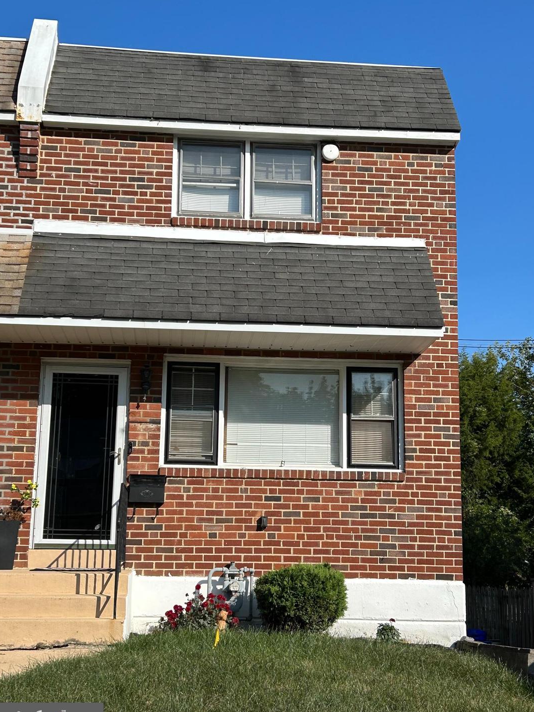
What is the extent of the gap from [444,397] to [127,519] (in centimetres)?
408

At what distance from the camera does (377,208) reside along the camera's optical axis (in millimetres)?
11014

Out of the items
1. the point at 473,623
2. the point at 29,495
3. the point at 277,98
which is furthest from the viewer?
the point at 473,623

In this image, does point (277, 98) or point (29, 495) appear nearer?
point (29, 495)

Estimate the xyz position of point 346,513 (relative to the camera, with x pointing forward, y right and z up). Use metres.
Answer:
(9.99, 0.94, -1.86)

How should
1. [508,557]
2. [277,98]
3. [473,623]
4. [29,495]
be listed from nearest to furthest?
[29,495], [277,98], [473,623], [508,557]

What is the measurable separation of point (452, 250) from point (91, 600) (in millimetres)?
6117

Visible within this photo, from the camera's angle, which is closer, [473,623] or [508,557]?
[473,623]

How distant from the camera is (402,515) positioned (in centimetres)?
1005

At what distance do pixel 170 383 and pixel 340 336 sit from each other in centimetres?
213

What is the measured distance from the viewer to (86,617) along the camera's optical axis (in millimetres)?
8398

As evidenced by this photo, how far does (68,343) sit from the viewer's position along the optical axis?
1005cm

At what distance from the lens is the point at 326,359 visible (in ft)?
33.9

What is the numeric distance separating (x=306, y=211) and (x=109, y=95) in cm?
298

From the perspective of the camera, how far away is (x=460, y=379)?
31919 millimetres

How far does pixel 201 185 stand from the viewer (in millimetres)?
10999

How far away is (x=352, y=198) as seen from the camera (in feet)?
36.1

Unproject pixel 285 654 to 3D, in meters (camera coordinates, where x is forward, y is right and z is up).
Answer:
(7.15, 0.15, -2.52)

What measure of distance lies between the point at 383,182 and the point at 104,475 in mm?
5148

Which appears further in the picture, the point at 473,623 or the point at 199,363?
the point at 473,623

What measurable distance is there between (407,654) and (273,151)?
6547mm

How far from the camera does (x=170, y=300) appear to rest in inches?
379

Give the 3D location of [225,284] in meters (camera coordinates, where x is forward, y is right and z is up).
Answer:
(9.99, -0.49, 0.84)
